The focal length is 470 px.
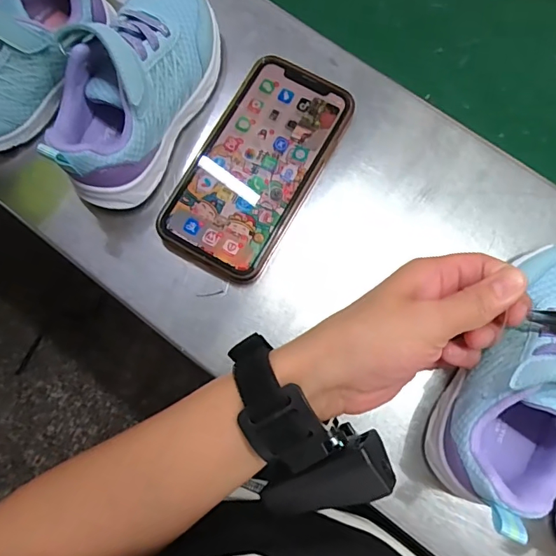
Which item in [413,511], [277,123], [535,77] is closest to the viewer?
[413,511]

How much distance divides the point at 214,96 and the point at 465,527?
328 mm

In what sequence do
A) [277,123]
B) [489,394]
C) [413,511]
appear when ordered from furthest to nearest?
[277,123] → [413,511] → [489,394]

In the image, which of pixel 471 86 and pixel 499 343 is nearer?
pixel 499 343

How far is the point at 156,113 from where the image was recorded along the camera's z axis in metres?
0.295

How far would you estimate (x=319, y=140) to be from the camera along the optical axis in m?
0.323

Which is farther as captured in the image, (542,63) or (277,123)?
(542,63)

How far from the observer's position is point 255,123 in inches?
12.77

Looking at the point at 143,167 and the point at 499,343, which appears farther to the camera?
the point at 143,167

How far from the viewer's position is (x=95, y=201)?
31.6 centimetres

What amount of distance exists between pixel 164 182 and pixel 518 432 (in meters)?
0.276

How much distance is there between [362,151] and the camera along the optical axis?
32.8cm

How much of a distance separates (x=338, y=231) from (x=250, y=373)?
0.121 meters

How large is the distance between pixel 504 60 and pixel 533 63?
0.021m

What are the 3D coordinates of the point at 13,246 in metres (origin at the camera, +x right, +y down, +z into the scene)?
(-0.576, -0.069, 1.024)

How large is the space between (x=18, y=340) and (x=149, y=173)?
0.912 m

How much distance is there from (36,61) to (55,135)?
0.070 meters

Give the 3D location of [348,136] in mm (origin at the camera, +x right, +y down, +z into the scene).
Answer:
(49, -98, 327)

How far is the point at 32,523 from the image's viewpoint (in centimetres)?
24.2

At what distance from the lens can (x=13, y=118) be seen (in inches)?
12.81

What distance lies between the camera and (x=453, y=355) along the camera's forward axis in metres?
0.260

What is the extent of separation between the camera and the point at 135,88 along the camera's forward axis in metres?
0.272

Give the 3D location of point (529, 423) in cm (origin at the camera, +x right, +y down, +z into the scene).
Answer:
(14.6, 8.5, 27.9)
